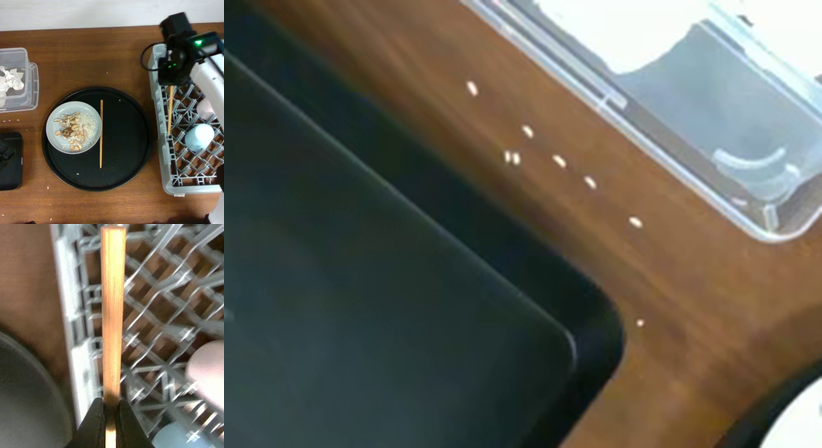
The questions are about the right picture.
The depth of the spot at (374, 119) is 359 millimeters.
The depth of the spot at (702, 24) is 329 millimeters.
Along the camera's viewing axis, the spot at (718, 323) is 387 millimeters out.
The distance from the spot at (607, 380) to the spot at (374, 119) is 145 millimeters.
